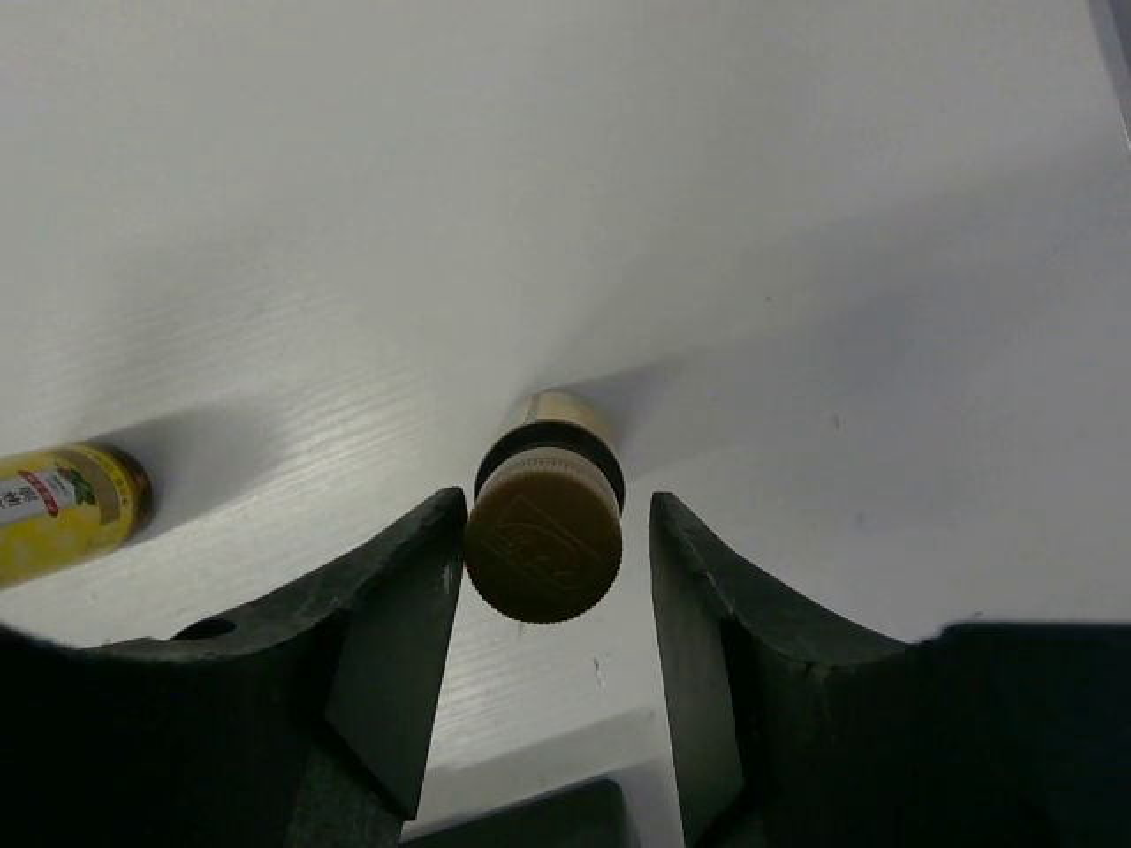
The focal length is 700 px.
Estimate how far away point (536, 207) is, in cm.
26.0
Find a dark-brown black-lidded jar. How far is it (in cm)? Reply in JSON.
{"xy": [543, 546], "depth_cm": 11.6}
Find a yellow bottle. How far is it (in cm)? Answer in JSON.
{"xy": [76, 502], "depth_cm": 22.5}
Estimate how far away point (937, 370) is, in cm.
27.1
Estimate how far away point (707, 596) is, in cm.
8.8
